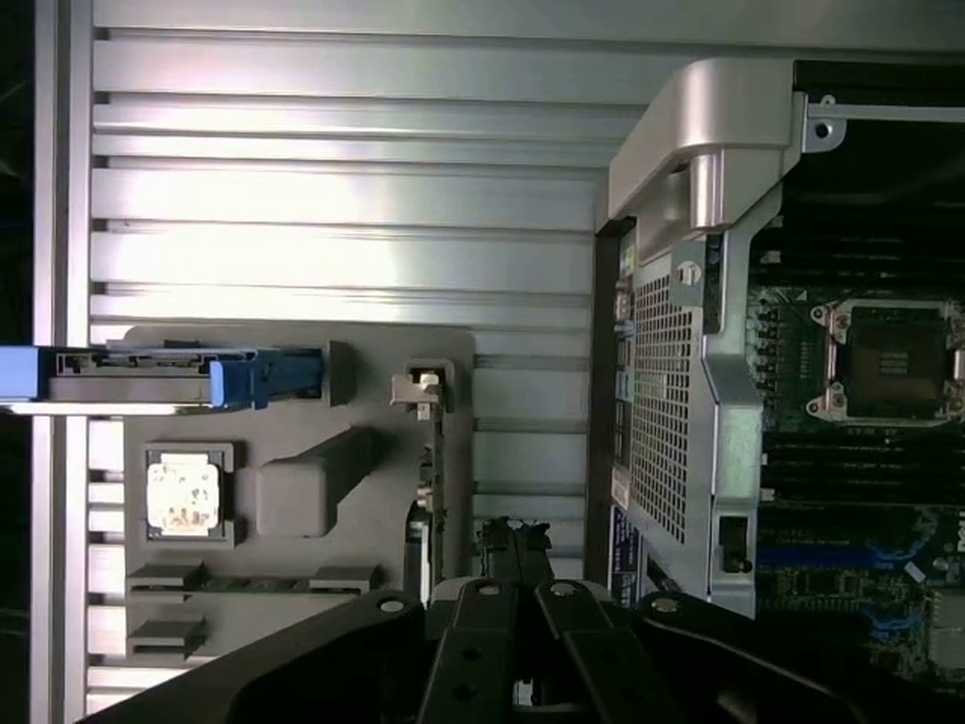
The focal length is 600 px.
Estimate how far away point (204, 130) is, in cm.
37.1
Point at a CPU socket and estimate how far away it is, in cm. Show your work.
Pixel: (893, 370)
Edge pixels: (885, 423), (889, 300)
Size in the image = √((889 − 885)² + (423 − 300)²) = 123 px
Physical size ≈ 7.4 cm
Distance from the camera = focal length × physical size / size in the image = 600 × 7.4 / 123 = 36.1 cm
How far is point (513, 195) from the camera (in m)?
0.37
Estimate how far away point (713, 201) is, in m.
0.21
